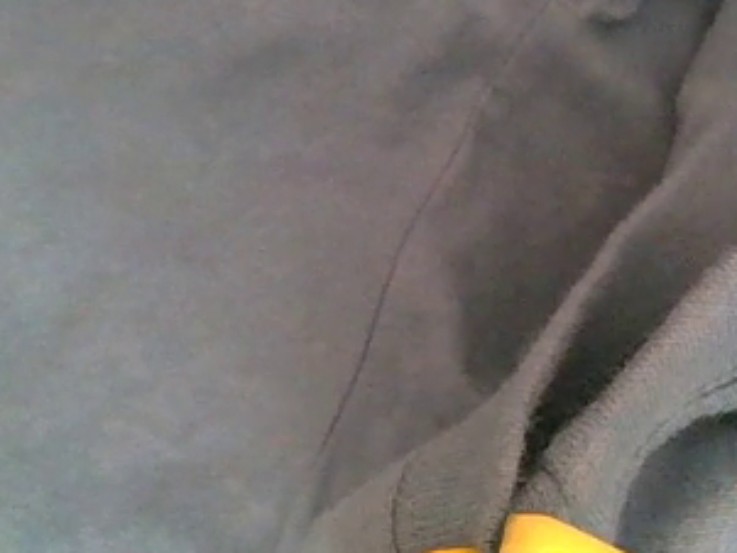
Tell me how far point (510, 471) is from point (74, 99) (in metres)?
0.113

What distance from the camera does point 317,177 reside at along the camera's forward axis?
0.609ft

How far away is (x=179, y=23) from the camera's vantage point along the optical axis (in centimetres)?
17.8

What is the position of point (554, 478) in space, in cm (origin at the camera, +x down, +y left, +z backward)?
(2.3, -2.1, -11.0)

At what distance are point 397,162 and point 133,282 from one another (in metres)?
0.054

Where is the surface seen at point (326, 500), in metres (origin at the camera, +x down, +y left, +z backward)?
(0.043, 0.007, -0.192)

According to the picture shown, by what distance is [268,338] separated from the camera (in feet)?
0.621

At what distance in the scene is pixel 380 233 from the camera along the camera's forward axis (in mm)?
188

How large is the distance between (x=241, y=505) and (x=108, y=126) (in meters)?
0.076

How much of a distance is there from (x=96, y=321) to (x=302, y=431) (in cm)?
4.4

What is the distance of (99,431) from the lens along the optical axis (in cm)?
18.9

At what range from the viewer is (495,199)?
187mm

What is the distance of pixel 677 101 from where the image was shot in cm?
17.9

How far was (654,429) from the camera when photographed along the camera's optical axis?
4.56 inches

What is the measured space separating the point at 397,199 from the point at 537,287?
3.2 centimetres

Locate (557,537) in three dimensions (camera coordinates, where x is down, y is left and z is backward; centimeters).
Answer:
(2.4, -1.8, -9.0)

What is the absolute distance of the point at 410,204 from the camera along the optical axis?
0.617ft

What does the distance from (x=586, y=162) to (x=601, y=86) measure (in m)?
0.015
